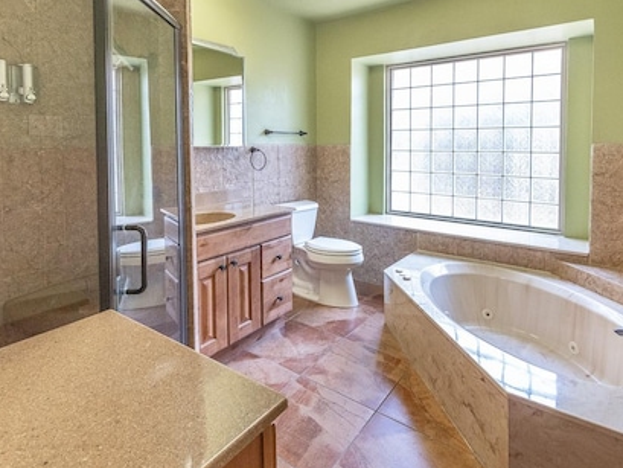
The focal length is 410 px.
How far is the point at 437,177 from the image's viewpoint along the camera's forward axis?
374 cm

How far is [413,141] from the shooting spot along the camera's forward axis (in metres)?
3.81

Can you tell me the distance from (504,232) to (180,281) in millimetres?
2523

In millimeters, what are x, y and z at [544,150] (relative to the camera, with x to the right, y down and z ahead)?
(1733, -648, 3256)

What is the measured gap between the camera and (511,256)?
3.04 m

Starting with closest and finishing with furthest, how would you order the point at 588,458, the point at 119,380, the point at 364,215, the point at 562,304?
the point at 119,380, the point at 588,458, the point at 562,304, the point at 364,215

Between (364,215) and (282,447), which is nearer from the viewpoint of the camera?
(282,447)

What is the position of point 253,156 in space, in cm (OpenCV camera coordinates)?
(-47, -62, 313)

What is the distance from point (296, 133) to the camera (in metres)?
3.54

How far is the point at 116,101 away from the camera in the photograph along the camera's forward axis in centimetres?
145

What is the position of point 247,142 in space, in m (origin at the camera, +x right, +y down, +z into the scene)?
(-0.50, -0.71, 3.04)

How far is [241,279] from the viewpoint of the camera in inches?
96.6

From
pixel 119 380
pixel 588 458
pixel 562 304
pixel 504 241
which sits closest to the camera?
pixel 119 380

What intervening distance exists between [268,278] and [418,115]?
2.13 metres

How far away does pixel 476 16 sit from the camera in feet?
9.72

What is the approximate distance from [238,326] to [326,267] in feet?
2.97

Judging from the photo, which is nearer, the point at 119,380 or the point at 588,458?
the point at 119,380

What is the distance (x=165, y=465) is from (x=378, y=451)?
54.9 inches

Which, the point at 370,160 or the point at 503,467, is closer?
the point at 503,467

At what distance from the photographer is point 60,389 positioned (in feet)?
2.50

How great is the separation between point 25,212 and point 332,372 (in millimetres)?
1744

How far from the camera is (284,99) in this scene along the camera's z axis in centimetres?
338

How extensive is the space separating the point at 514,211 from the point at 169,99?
2.81m
